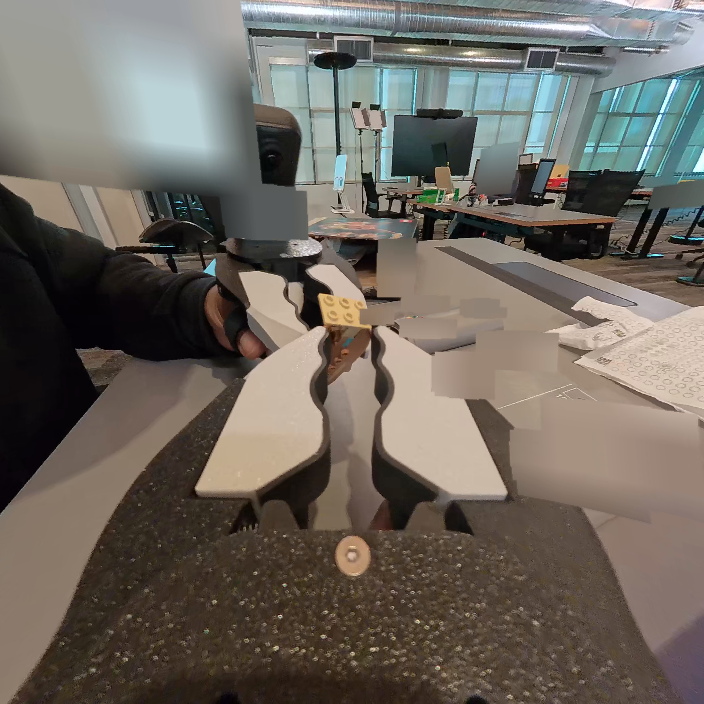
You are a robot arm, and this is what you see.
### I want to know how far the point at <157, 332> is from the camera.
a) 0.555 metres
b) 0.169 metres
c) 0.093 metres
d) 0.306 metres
d) 0.306 metres

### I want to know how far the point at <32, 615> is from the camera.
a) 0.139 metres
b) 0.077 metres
a) 0.139 metres

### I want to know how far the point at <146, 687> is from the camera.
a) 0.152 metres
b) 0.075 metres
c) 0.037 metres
c) 0.037 metres

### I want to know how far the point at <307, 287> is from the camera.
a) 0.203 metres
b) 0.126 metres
a) 0.203 metres

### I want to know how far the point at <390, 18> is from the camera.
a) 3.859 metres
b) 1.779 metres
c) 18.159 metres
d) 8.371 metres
a) 3.859 metres

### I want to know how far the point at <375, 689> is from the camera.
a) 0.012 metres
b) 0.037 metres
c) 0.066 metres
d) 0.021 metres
b) 0.037 metres

